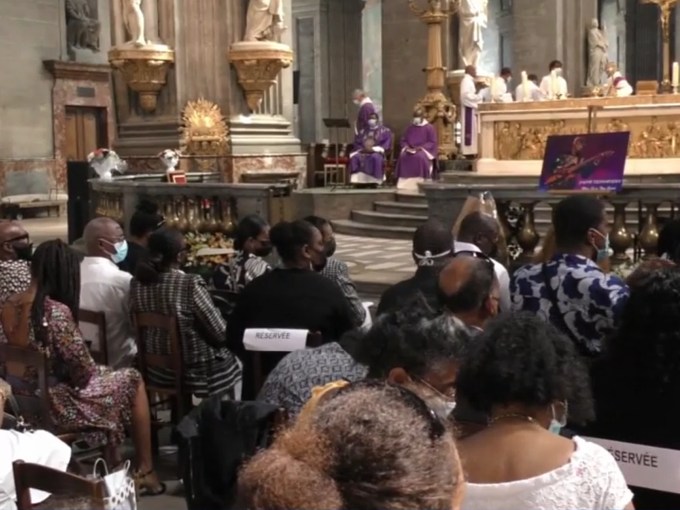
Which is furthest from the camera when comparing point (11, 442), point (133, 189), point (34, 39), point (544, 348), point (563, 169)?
point (34, 39)

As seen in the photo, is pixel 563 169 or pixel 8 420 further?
pixel 563 169

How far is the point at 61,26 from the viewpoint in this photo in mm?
22401

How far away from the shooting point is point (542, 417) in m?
2.16

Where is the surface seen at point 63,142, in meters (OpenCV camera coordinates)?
(-6.86, -2.79, 22.52)

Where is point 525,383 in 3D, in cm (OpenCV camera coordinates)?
(42, 29, 211)

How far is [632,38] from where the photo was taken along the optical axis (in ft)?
101

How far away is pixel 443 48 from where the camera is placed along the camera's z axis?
17109 mm

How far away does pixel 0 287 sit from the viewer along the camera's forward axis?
4544 mm

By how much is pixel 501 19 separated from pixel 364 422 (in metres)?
32.7

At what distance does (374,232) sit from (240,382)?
282 inches

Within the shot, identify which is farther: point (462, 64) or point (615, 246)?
point (462, 64)

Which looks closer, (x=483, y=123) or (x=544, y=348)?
(x=544, y=348)

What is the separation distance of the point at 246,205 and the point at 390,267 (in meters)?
1.54

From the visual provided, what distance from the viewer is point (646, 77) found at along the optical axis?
99.9ft

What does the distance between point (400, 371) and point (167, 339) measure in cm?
258

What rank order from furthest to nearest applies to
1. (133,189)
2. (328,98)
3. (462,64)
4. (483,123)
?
(328,98) → (462,64) → (483,123) → (133,189)

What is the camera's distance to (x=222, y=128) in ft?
42.1

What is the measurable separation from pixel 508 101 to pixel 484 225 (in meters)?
9.57

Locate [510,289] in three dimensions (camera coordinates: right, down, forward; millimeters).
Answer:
(699, 142, 3774)

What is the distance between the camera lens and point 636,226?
7.79 meters

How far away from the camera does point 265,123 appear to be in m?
13.2

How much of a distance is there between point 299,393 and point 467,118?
43.0ft
